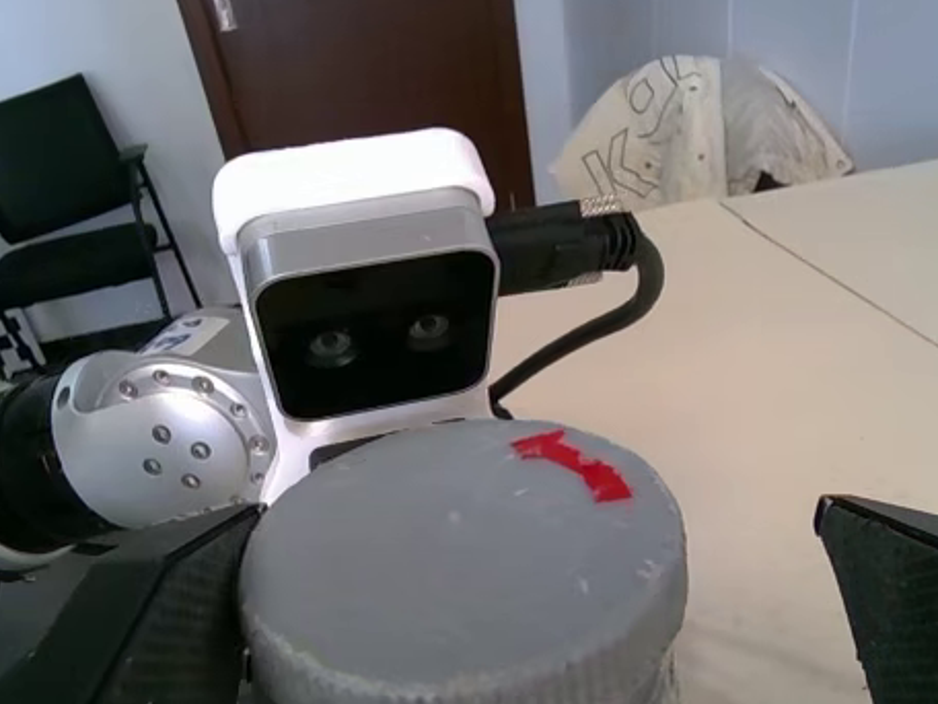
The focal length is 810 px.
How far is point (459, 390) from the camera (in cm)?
16.2
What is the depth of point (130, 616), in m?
0.067
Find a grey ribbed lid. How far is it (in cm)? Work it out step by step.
Location: (459, 593)
Endpoints: (244, 603), (685, 577)
Span in the image = sqrt((685 - 244)^2 + (603 - 577)^2) = 442 px
Real span ≈ 4.5 cm
Depth = focal length * real span / span in the image = 810 * 4.5 / 442 = 8.2 cm
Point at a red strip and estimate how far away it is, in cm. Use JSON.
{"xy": [550, 445], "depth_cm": 10.0}
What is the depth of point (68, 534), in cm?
27.0
